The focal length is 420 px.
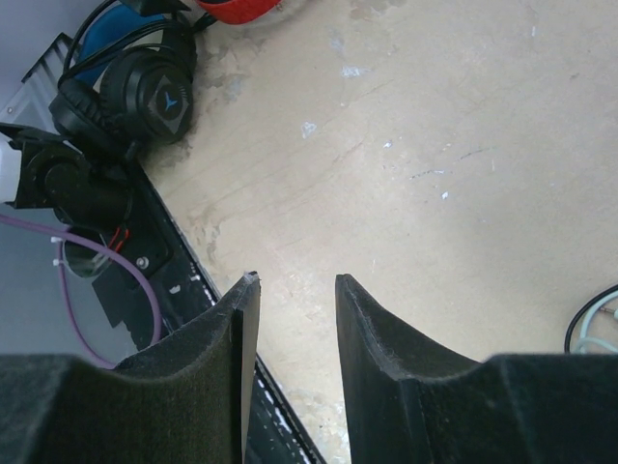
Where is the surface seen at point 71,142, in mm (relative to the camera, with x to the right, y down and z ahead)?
(-254, -96, 443)

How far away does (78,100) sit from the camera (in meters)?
0.421

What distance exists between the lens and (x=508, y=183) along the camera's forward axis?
34.9cm

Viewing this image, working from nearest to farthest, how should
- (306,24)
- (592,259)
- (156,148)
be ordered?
(592,259), (306,24), (156,148)

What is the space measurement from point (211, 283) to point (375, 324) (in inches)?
14.59

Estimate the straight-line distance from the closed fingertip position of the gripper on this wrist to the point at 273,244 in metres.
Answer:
0.276

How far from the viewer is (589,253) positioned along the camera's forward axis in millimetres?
319

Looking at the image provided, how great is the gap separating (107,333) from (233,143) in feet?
0.864

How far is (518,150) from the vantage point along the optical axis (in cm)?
35.0

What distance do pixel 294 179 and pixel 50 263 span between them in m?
0.351

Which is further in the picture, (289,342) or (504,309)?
(289,342)

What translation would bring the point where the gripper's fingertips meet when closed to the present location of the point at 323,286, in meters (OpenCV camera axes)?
(0.017, 0.034, 0.247)

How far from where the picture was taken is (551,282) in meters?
0.326

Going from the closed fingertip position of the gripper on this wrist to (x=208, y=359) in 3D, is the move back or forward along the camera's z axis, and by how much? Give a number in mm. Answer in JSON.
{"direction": "back", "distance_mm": 74}

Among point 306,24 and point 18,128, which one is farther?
point 306,24

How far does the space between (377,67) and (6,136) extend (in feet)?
1.125

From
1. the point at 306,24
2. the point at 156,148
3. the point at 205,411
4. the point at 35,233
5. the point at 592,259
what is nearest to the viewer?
the point at 205,411

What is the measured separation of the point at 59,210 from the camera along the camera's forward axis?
0.401m

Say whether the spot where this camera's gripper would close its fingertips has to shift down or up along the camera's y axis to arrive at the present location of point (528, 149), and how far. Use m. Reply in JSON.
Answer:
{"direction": "up", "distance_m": 0.086}

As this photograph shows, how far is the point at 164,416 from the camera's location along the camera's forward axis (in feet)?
0.165

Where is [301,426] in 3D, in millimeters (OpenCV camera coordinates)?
(-7, 180, 383)

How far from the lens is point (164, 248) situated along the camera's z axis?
462 millimetres

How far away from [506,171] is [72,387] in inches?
14.64

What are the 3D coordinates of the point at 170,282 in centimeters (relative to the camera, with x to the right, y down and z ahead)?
(-15.3, 5.6, 46.0)

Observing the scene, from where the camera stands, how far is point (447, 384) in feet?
0.141

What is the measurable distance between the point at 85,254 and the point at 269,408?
0.973ft

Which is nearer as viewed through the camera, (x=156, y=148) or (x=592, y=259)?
(x=592, y=259)
